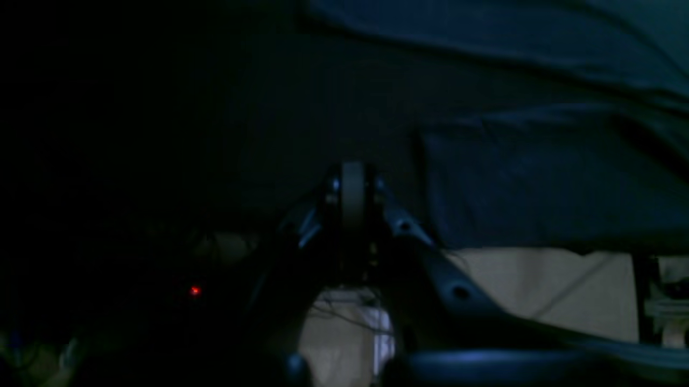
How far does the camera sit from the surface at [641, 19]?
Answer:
Its depth is about 28.5 cm.
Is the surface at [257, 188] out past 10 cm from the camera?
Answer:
Yes.
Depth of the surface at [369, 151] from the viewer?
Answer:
It's roughly 21.6 cm from the lens.
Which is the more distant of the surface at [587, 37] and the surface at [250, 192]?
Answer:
I think the surface at [587, 37].
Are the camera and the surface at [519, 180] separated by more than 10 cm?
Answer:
Yes.
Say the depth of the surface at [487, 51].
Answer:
Around 25.1 cm.
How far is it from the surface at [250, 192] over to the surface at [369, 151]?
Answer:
My estimate is 8.9 cm.
